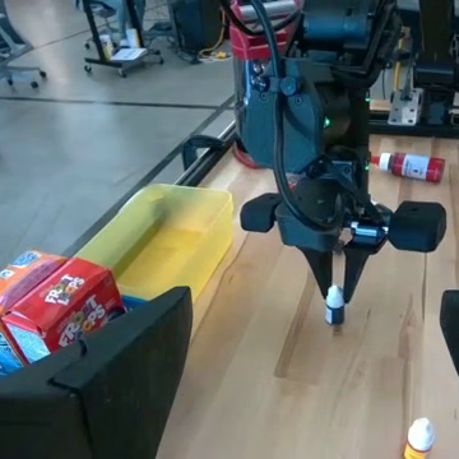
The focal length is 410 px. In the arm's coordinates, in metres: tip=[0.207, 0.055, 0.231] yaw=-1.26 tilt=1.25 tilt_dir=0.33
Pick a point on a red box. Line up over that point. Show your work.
Red box: pixel (70, 304)
Going straight down, the gripper lands: below the image
Offset right in the image ≈ -0.177 m
Offset up in the image ≈ 0.132 m
Image right, in the arm's axes = (cos(yaw), sin(yaw)) = (cos(-1.26), sin(-1.26)) = (0.306, -0.952)
Image up, in the arm's axes = (-sin(yaw), cos(yaw)) = (0.952, 0.306)
Move = offset right × image right + offset up × image up = -0.177 × (0.306, -0.952) + 0.132 × (0.952, 0.306) = (0.072, 0.209) m
Goal = tip + move = (0.207, 0.055) + (0.072, 0.209) = (0.279, 0.264) m
Distance to move = √(0.072² + 0.209²) = 0.221 m
Lined up before the move (within 0.02 m)? 0.221 ≥ 0.02, so no
